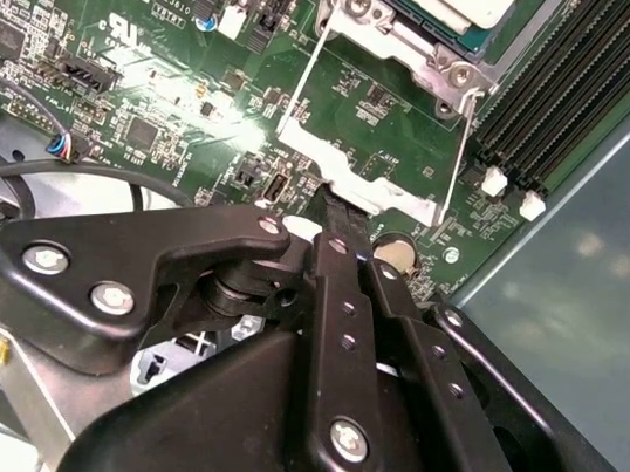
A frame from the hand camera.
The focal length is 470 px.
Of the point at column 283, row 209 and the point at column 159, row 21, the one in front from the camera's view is the point at column 159, row 21.
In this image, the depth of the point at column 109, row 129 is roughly 19.1 centimetres.
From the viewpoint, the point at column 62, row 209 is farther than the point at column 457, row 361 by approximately 12.8 centimetres.
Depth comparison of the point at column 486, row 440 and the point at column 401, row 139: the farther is the point at column 401, row 139.
